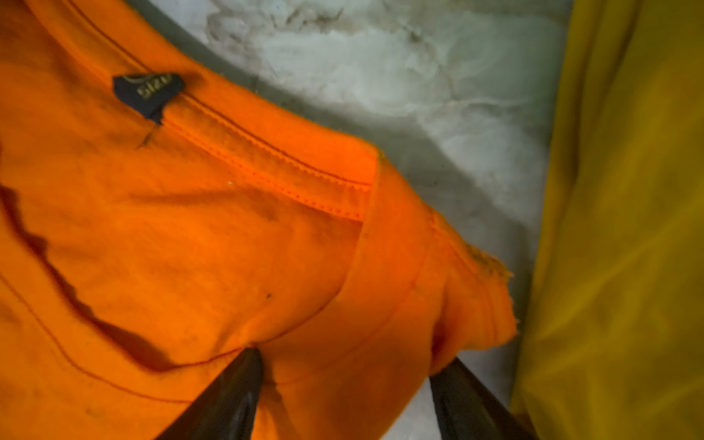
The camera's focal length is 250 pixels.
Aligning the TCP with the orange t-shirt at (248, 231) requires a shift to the left.
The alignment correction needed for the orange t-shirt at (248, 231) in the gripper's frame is 3.6 centimetres left and 4.5 centimetres up.
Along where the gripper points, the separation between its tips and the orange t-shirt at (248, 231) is 1.4 centimetres.
